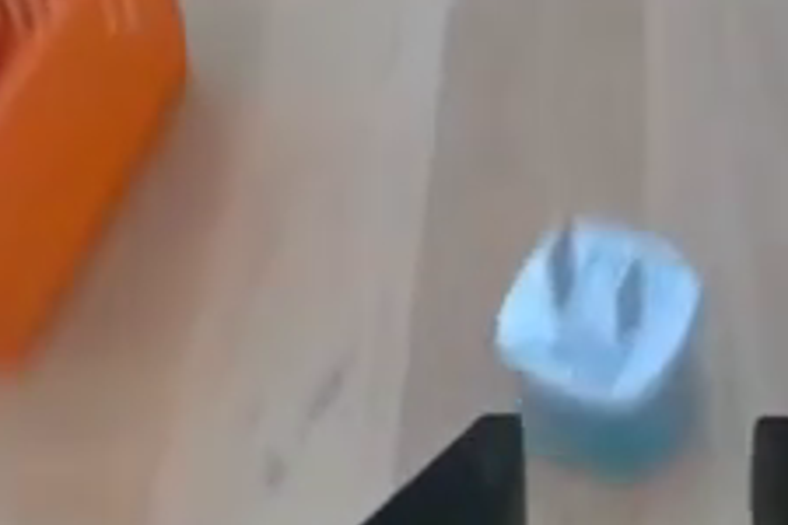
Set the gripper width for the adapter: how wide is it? 1.3in.
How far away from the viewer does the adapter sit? 7.2in.
